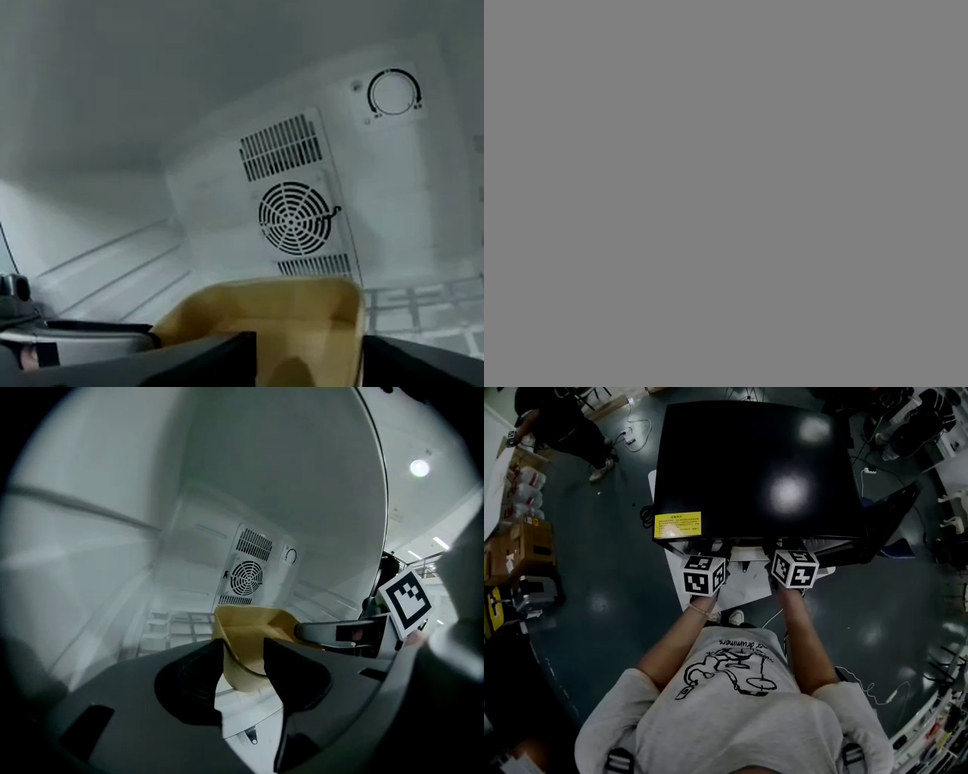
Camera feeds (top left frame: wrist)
Give the 3D distance separating the dial located at <391, 94> and the round fan grille located at <298, 218>. No need to be exact. Reply in plain English. Answer: They're about 14cm apart.
Could you tell me how far apart point <379, 321> and the white shelf located at <444, 308> really are? No need to be exact. Reply in plain English. Answer: About 6cm apart.
In this picture, how far from the camera is the dial located at <391, 94>? No need to be exact. Reply in plain English. Answer: 15cm from the camera.
camera to the white shelf located at <444, 308> distance pls
No need to be exact. Reply in plain English. Answer: Maybe 10cm.
Which is nearer in depth, point <105, 294> or point <443, 285>? Reply in plain English. Answer: Point <443, 285> is closest.
